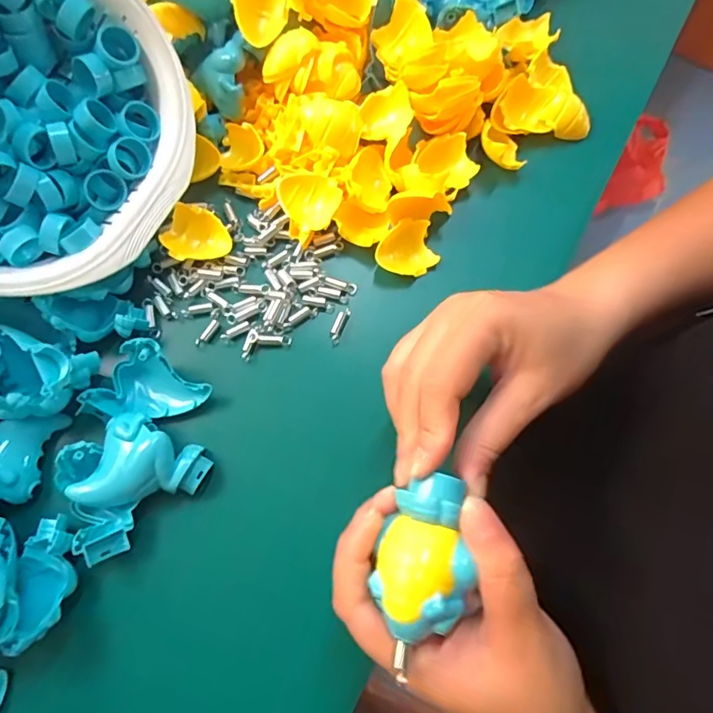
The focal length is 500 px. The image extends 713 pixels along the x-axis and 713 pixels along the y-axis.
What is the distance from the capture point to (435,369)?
9.07 inches

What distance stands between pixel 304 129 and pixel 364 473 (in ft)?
0.789

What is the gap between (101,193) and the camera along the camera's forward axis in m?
0.324

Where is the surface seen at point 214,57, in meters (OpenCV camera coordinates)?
(-0.103, -0.216, 0.344)

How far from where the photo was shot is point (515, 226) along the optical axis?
0.418m

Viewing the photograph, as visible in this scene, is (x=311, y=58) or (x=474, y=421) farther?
(x=311, y=58)

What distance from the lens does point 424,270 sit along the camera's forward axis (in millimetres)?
351

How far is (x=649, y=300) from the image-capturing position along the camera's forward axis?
0.272m

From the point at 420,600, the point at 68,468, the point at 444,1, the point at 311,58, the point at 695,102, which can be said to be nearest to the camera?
the point at 420,600

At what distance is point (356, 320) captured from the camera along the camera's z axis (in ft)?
1.142

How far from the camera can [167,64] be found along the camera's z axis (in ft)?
1.003

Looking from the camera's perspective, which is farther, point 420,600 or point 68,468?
point 68,468

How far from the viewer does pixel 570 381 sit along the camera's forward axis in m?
0.249

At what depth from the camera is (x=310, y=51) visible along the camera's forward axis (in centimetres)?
33.1

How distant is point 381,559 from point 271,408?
0.138 meters

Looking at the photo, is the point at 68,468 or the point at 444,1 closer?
the point at 68,468

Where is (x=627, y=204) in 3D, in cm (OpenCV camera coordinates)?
(62.6, -35.3, 115.3)

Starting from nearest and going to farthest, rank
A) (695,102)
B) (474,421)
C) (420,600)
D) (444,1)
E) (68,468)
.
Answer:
(420,600) < (474,421) < (68,468) < (444,1) < (695,102)

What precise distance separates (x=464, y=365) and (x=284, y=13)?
11.41 inches

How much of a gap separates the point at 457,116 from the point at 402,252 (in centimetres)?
10.9

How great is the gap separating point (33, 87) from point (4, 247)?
0.100 m

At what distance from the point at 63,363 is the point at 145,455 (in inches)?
2.86

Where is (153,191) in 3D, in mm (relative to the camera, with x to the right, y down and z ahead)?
(-135, -110, 321)
